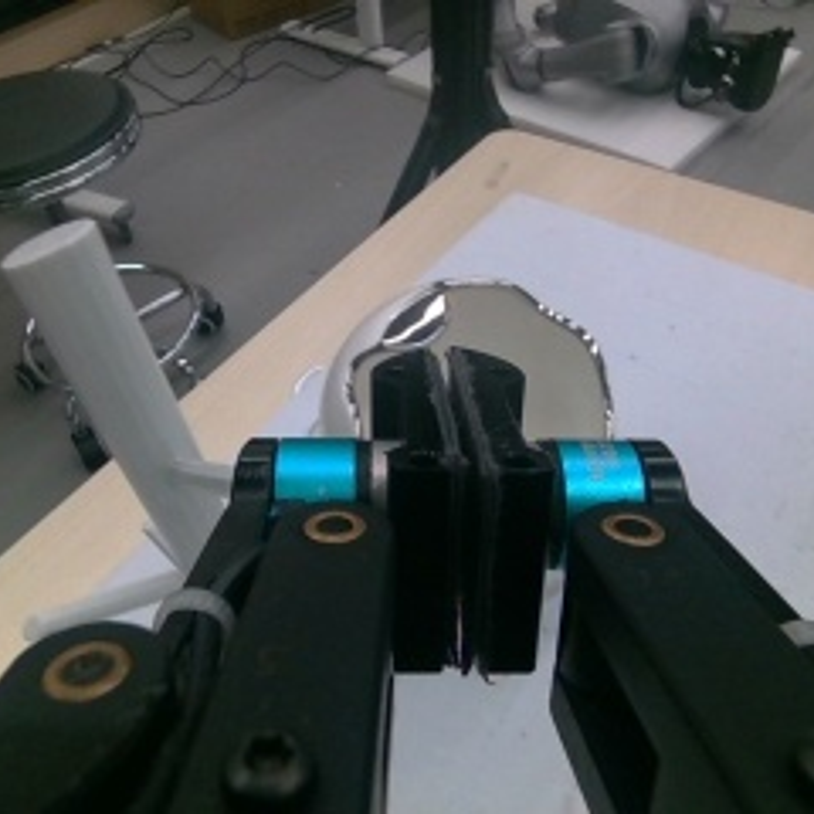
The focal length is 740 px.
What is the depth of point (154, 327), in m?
1.42
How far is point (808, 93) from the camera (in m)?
1.82
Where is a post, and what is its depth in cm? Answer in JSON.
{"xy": [100, 367], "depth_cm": 16.2}
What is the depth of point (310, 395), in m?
0.47
